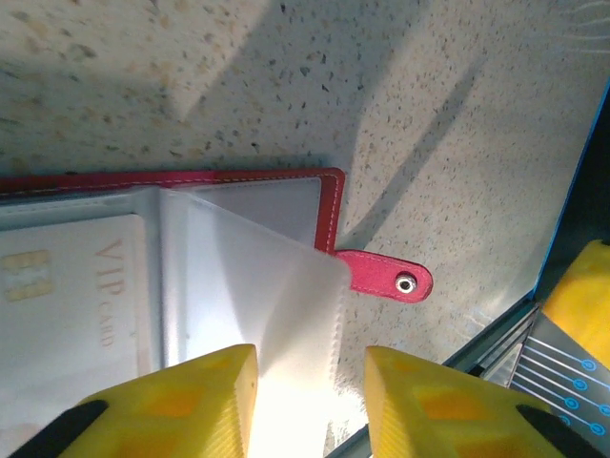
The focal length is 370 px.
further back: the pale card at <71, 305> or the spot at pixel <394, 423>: the pale card at <71, 305>
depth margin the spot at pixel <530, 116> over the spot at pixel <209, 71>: 19 centimetres
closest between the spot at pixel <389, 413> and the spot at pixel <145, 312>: the spot at pixel <389, 413>
